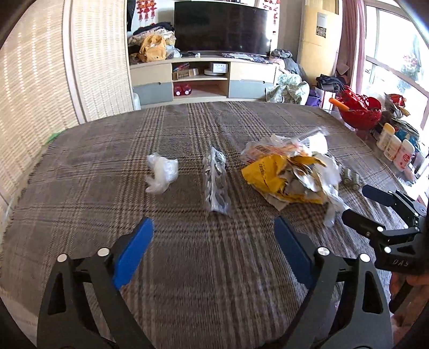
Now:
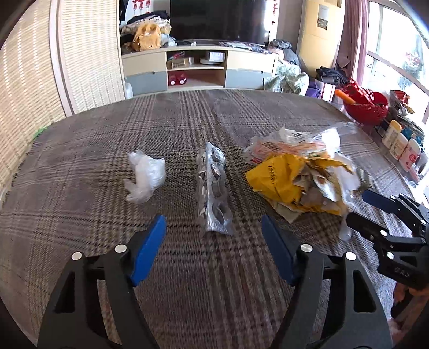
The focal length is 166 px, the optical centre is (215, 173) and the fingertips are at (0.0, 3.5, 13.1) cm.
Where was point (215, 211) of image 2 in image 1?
[218, 197]
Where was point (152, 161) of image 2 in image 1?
[168, 161]
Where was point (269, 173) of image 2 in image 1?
[260, 169]
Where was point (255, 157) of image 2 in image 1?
[250, 159]
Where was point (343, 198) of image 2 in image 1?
[325, 190]
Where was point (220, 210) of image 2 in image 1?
[221, 197]
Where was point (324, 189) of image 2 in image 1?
[303, 180]
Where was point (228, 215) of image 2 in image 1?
[227, 202]
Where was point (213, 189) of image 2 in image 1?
[216, 181]
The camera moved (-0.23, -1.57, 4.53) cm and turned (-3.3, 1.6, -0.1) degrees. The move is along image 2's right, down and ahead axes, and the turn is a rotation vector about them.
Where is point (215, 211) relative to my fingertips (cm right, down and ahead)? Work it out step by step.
Match in image 1: (218, 197)
Lens distortion: small
Corrected for the turn = (218, 197) rotated by (3.3, -1.6, 0.1) degrees = (213, 187)
Disparity in y = 187 - 211 = -24 px
Pixels from centre = 187 - 173 = 14 px
Depth = (focal length · move down - pixels from centre · move ahead) / disparity = (166 · (-1.57) - 14 · 4.53) / (-24) = (-260.62 - 63.42) / (-24) = -324.04 / (-24) = 13.5 cm
Right of the camera = (x - centre x) · depth / focal length = (215 - 215) · 13.5 / 166 = 0.0 cm
Down from the camera = (y - centre y) · depth / focal length = (211 - 173) · 13.5 / 166 = 3.1 cm
Offset = (right, down, depth) - fingertips = (0.0, 3.1, 13.5) - (0.0, 3.5, 13.1) = (0.0, -0.4, 0.4) cm
Between the fingers? maybe
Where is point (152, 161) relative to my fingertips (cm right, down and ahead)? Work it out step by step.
Match in image 1: (168, 161)
Lens distortion: too large to triangulate
Depth by eye ≈ 16.0 cm
Right of the camera ≈ -6.3 cm
Down from the camera ≈ -1.1 cm
Offset = (right, down, depth) - fingertips = (-6.3, -1.1, 16.0) - (0.0, 3.5, 13.1) = (-6.3, -4.6, 2.9) cm
Between the fingers? no
